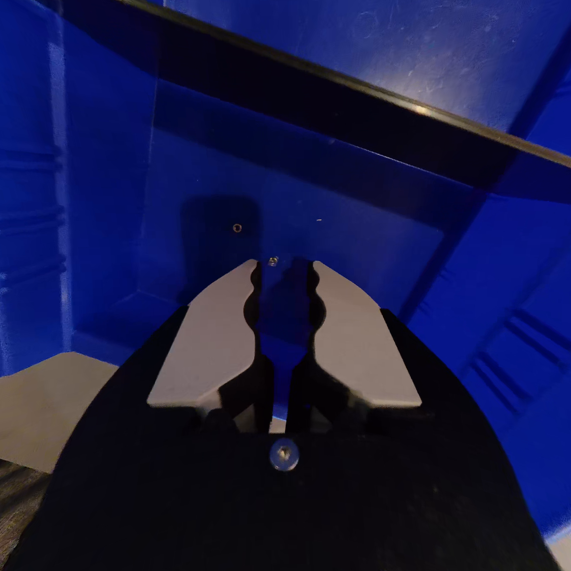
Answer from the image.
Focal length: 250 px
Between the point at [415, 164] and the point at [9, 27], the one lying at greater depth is the point at [415, 164].
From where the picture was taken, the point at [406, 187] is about 13.4 centimeters away.
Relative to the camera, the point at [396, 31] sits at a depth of 11.0 centimeters.
